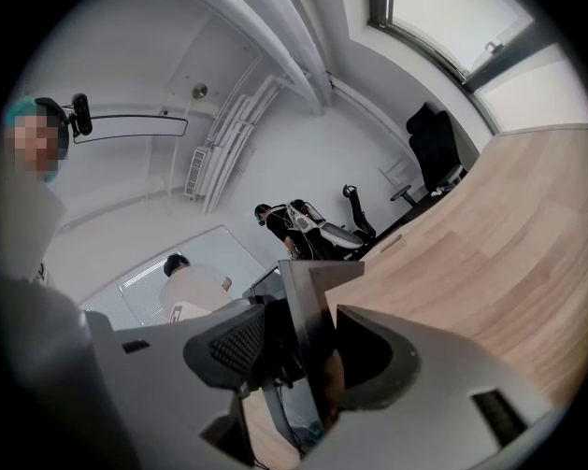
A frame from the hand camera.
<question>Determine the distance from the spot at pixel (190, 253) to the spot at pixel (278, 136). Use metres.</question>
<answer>Approximately 2.454 m.</answer>
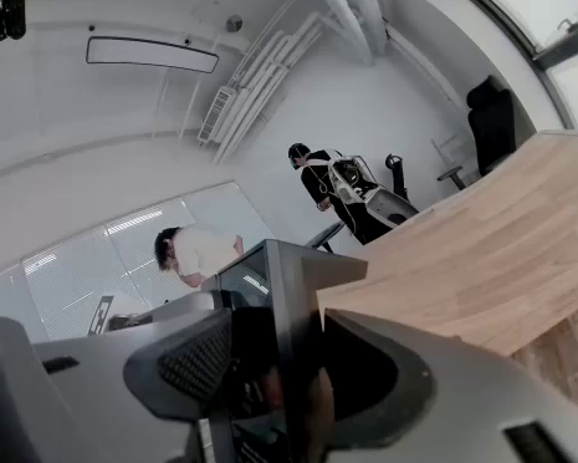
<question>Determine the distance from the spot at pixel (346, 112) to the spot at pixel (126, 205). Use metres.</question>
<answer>Approximately 3.119 m.</answer>
